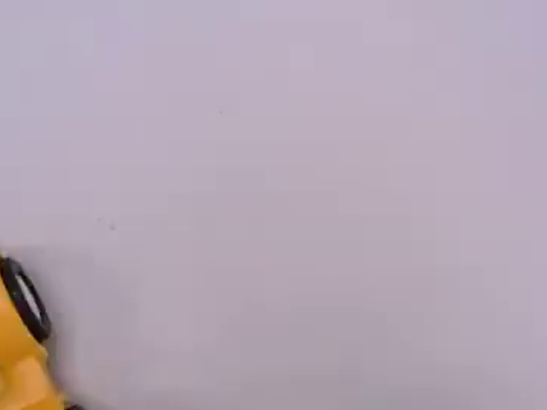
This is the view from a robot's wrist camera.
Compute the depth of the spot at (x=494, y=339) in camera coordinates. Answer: The spot at (x=494, y=339) sits about 20.1 centimetres away.
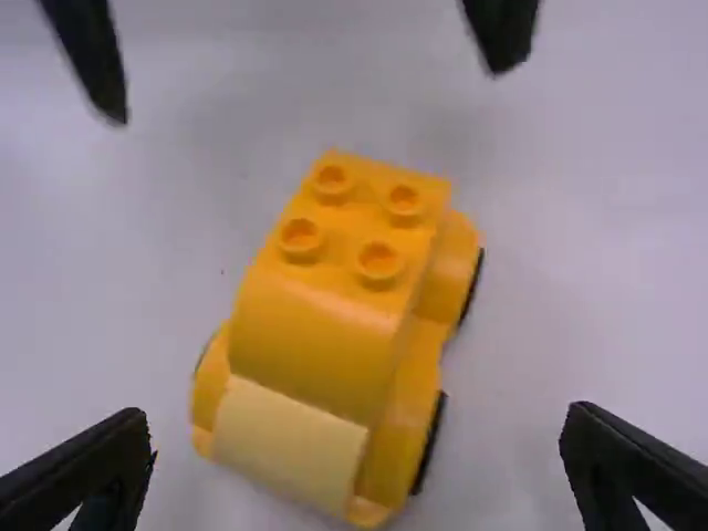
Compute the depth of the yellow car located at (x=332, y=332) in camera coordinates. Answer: The yellow car located at (x=332, y=332) sits about 8.3 centimetres away.
